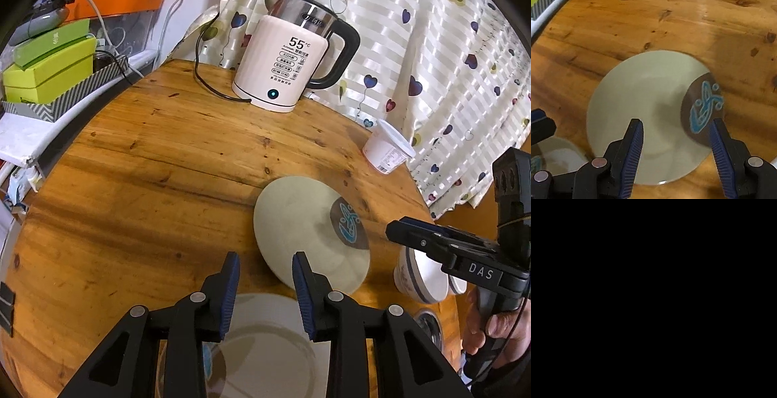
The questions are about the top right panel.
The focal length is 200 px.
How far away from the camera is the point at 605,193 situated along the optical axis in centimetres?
7.0

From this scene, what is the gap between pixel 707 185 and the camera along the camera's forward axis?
0.177 metres

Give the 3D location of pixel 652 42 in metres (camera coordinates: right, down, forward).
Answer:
(-0.002, -0.079, 0.269)

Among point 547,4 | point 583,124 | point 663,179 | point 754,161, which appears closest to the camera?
point 754,161

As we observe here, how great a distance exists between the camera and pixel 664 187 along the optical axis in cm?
18.9

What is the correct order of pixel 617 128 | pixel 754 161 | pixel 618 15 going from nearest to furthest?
pixel 754 161 < pixel 617 128 < pixel 618 15

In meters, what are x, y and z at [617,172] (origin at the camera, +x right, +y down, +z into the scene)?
(-0.016, 0.030, 0.079)

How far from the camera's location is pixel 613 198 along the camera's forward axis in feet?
0.227

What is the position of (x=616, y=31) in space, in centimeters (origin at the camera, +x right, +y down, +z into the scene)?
(-6.1, -10.6, 30.1)

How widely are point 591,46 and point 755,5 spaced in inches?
10.42

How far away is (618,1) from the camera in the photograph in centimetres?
33.6

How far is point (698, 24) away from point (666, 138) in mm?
163

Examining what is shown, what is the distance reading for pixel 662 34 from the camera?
0.270m

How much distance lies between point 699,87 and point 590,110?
0.128 meters

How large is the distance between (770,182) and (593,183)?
0.068m

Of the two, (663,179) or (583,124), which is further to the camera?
(583,124)

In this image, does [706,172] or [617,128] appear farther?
[617,128]

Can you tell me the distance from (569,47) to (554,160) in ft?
0.631

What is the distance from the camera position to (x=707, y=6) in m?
0.271

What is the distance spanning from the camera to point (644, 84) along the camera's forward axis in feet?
0.762

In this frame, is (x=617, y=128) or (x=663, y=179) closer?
(x=663, y=179)

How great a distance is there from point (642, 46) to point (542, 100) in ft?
0.600

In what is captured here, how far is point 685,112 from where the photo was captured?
0.669 feet
